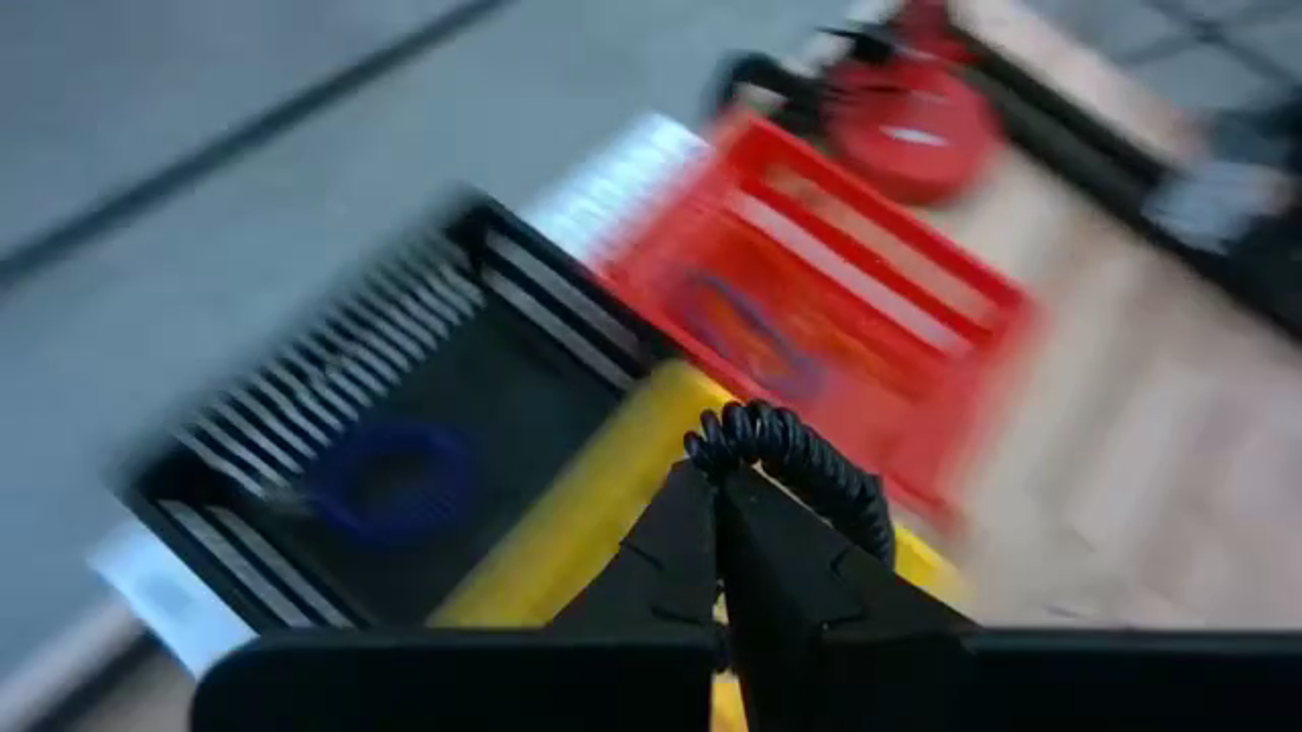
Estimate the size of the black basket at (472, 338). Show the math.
Real size ≈ 15.4 cm
Edge pixels: (222, 598), (565, 256)
Size in the image = √((565 - 222)² + (598 - 256)²) = 484 px
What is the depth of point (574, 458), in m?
0.27
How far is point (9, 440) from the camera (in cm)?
114.8
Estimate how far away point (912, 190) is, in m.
0.53
